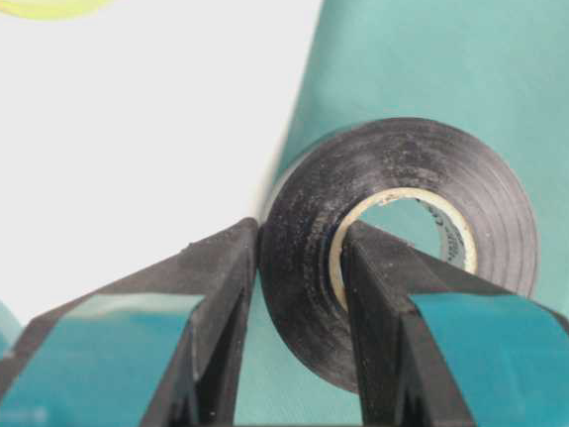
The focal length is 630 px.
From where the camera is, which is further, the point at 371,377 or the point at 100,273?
the point at 100,273

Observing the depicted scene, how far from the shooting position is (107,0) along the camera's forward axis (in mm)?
192

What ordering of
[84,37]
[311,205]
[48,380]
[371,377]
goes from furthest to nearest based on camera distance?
[84,37]
[311,205]
[371,377]
[48,380]

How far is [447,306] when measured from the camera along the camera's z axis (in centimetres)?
6.9

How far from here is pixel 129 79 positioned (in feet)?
0.66

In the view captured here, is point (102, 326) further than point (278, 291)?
No

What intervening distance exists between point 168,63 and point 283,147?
4.6cm

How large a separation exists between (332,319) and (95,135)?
0.361ft

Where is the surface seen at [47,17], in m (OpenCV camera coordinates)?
(-0.072, -0.060, 0.190)

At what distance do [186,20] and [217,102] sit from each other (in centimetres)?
2.8

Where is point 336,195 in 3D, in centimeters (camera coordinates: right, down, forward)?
(1.1, -0.4, 12.7)

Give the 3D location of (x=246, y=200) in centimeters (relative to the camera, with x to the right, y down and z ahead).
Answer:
(-1.2, -0.4, 20.9)

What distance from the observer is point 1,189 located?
196mm

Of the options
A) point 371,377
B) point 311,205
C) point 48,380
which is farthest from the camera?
point 311,205

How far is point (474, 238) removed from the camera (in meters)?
0.13

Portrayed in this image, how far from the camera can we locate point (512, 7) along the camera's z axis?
0.22m

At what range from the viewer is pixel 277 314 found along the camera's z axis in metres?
0.13

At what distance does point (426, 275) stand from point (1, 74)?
160 millimetres

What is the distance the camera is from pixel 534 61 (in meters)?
0.22

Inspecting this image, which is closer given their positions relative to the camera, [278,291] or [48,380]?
[48,380]

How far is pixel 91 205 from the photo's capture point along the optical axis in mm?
201

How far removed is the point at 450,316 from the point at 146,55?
0.525 ft
